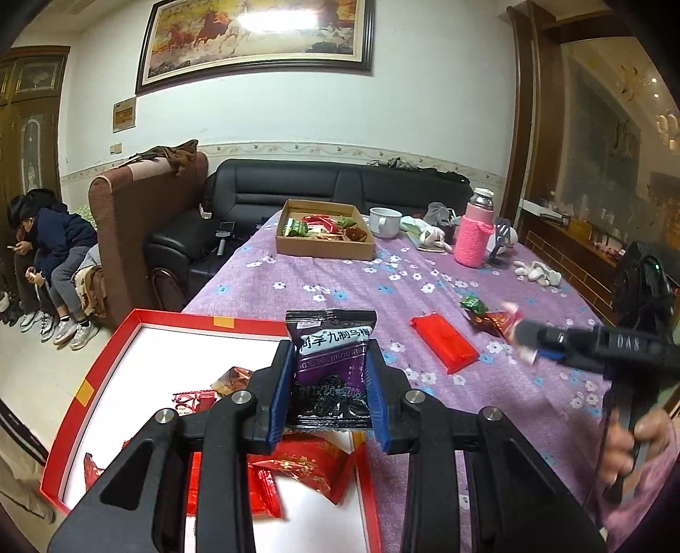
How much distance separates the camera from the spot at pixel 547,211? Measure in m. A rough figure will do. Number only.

1.06

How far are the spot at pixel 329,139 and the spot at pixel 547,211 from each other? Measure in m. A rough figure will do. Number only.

1.47

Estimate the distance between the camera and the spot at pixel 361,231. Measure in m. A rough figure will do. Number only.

0.59

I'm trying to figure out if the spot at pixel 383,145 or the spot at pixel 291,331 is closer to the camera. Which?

spot at pixel 291,331

